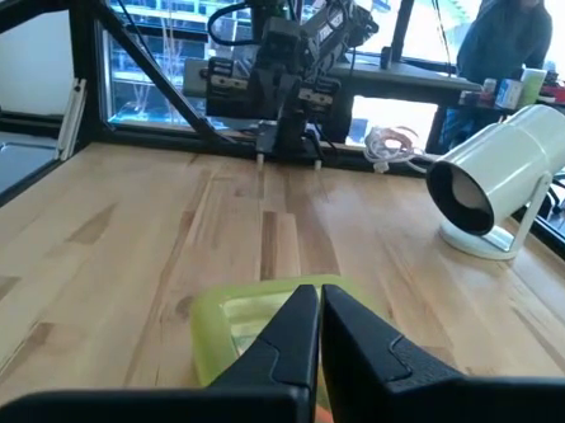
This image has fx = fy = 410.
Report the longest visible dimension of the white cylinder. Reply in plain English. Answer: The true length of the white cylinder, not its pixel size, is 0.20 m.
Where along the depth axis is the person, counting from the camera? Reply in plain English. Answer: The distance from the camera to the person is 2.13 m.
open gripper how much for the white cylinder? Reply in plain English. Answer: A grasp on the white cylinder requires a jaw opening of about 0.12 m.
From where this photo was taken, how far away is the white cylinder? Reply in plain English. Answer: The camera is separated from the white cylinder by 0.45 m.
